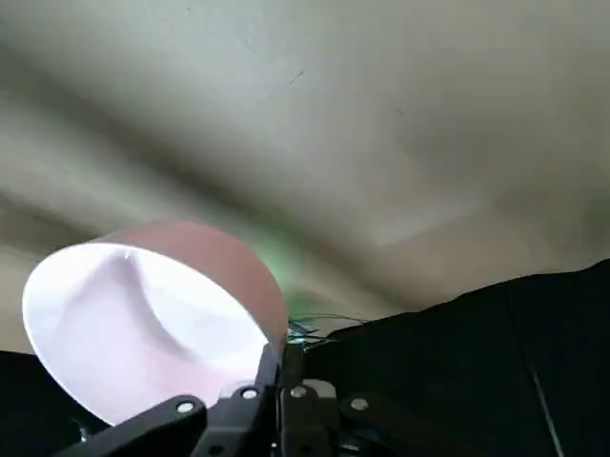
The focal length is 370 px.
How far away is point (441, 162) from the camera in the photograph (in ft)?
1.37

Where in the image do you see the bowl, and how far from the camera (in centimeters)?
(144, 328), 20.0 centimeters

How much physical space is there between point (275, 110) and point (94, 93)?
16.3 cm

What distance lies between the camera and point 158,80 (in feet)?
1.05

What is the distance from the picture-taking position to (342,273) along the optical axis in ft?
2.17

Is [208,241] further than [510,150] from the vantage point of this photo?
No

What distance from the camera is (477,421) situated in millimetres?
721

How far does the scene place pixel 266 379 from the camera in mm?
120

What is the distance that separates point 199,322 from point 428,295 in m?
0.65

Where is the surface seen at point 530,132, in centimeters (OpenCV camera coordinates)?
(23.3, -10.2, 38.1)

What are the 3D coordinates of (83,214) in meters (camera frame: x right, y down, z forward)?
(-0.297, -0.021, 0.488)

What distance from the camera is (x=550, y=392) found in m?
0.67

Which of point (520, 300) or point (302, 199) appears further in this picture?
point (520, 300)

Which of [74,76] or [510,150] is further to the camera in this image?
[510,150]

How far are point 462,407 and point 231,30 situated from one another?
786 millimetres

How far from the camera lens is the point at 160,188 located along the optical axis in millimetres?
447

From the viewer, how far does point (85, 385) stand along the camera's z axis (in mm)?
172

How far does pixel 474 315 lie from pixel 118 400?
29.83 inches
